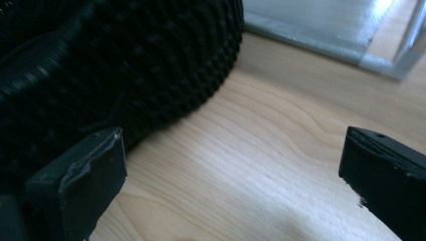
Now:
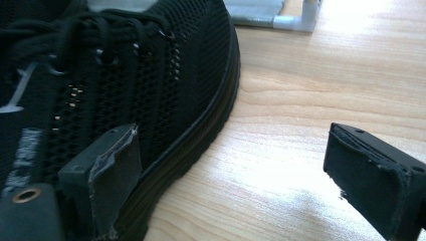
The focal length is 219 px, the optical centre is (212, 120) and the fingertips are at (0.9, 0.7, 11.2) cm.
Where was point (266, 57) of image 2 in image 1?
[341, 95]
